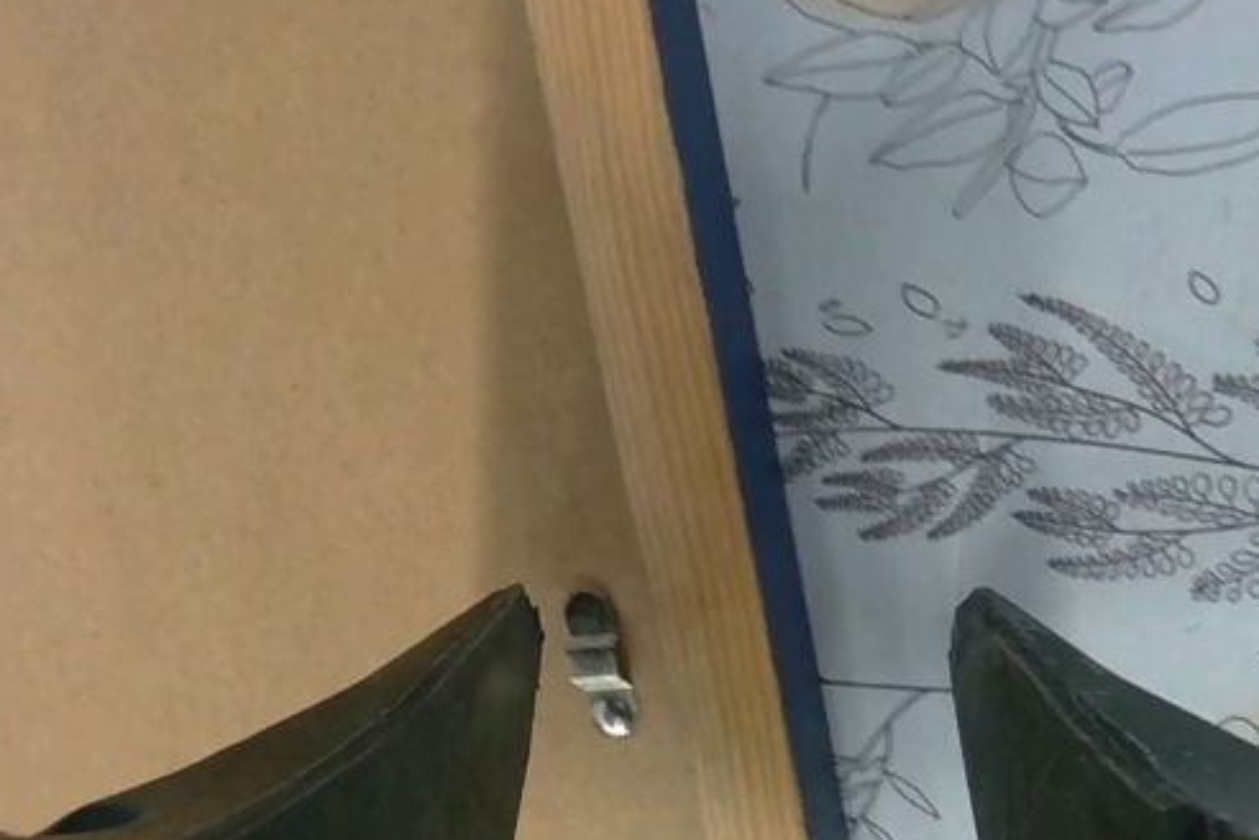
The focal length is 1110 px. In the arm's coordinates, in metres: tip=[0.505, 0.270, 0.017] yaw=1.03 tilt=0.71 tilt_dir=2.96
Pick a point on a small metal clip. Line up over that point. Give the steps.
Small metal clip: at (589, 613)
Where the gripper would land: (741, 615)
Gap right in the image: about -0.025 m
Gap up in the image: about -0.005 m
Image right, in the arm's axes = (cos(yaw), sin(yaw)) = (cos(1.03), sin(1.03)) = (0.515, 0.857)
Image up, in the arm's axes = (-sin(yaw), cos(yaw)) = (-0.857, 0.515)
Move = gap right * image right + gap up * image up = -0.025 * (0.515, 0.857) + (-0.005) * (-0.857, 0.515) = (-0.009, -0.024) m
New position = tip + move = (0.505, 0.270) + (-0.009, -0.024) = (0.496, 0.246) m
Length of the move = sqrt((-0.009)^2 + (-0.024)^2) = 0.026 m
Lined up before moving (within 0.02 m)? 0.026 >= 0.02, so no
